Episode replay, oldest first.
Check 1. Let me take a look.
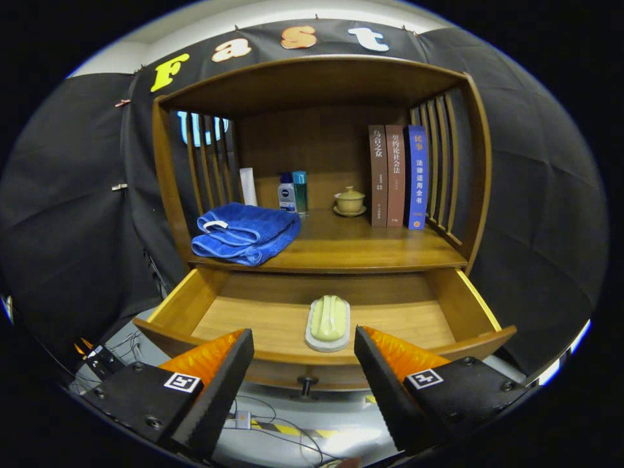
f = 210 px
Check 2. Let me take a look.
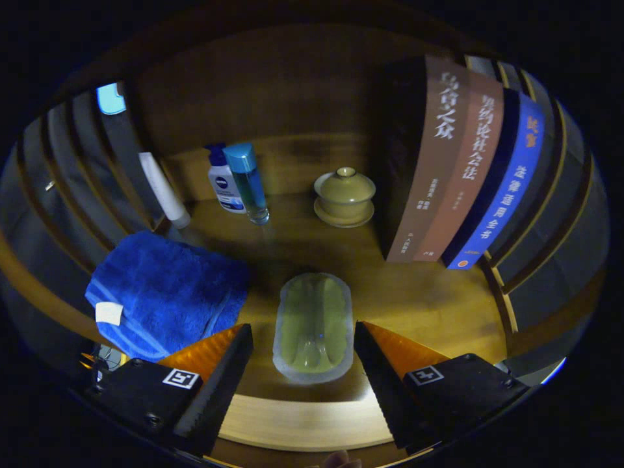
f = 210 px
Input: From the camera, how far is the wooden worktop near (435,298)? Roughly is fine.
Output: ~0.21 m
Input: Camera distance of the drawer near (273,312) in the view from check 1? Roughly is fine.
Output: ~0.37 m
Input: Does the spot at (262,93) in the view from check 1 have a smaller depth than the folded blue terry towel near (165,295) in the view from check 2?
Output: no
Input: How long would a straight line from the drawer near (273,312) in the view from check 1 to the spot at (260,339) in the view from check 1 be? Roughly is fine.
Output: ~0.07 m
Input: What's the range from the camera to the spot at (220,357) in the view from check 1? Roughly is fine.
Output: ~0.09 m
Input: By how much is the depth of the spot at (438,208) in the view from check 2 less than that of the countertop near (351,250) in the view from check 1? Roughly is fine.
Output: 0.20 m
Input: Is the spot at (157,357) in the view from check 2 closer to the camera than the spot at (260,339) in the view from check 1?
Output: yes
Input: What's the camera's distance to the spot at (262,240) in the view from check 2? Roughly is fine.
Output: ~0.29 m
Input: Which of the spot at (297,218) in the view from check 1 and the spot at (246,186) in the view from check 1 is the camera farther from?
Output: the spot at (246,186) in the view from check 1
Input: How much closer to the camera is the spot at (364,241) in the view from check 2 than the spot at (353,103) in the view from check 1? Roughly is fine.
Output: 0.20 m
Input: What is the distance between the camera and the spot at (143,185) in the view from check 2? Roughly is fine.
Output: ~0.26 m
